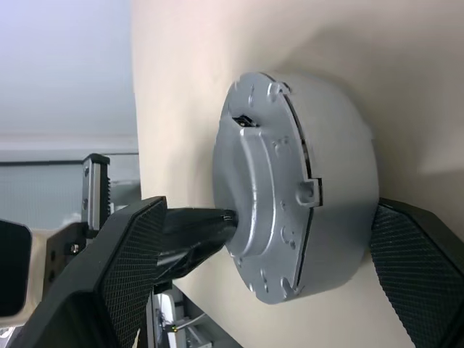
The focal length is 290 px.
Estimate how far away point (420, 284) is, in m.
0.068
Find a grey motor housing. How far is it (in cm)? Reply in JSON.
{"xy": [295, 168], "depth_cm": 7.9}
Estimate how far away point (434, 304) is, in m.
0.064
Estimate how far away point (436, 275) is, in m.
0.063
